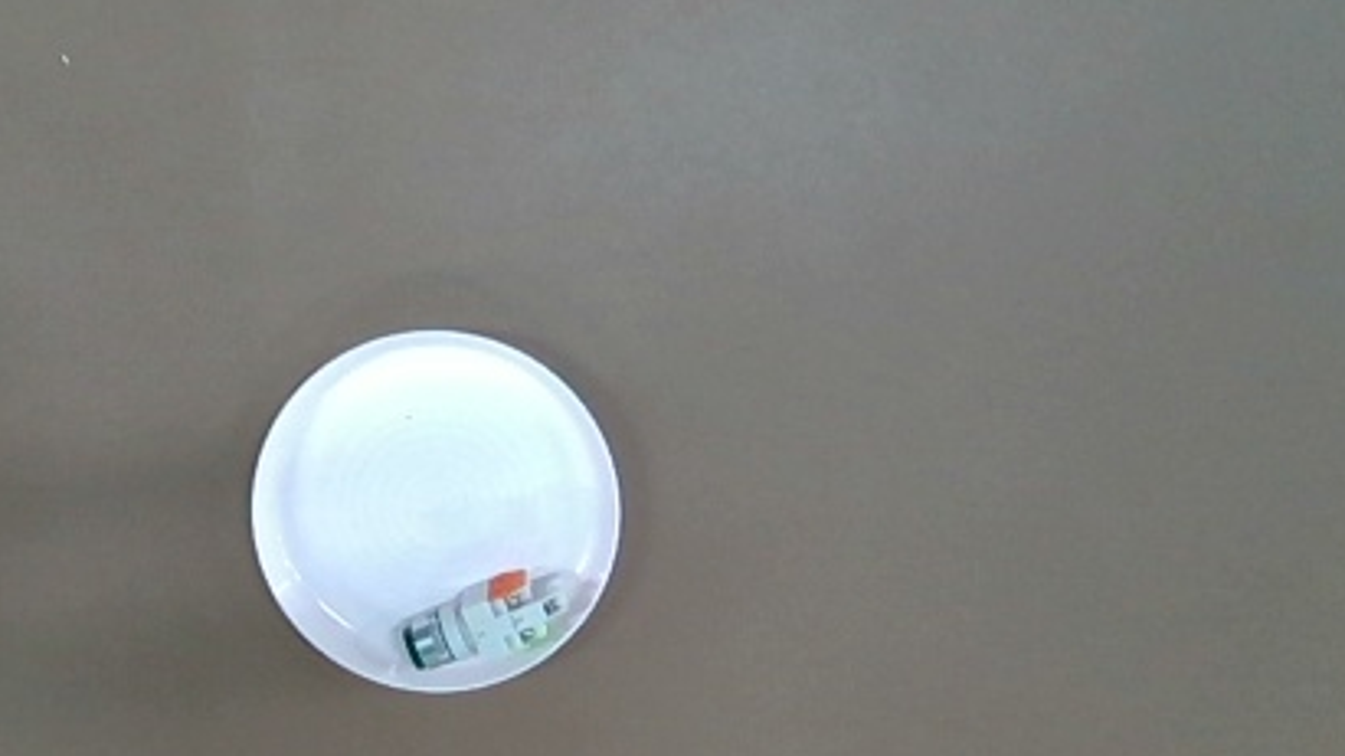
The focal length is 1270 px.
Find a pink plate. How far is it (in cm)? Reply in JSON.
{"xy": [430, 479], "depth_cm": 64.3}
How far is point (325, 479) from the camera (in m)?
0.643
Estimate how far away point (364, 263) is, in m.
0.635
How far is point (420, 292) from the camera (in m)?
0.636
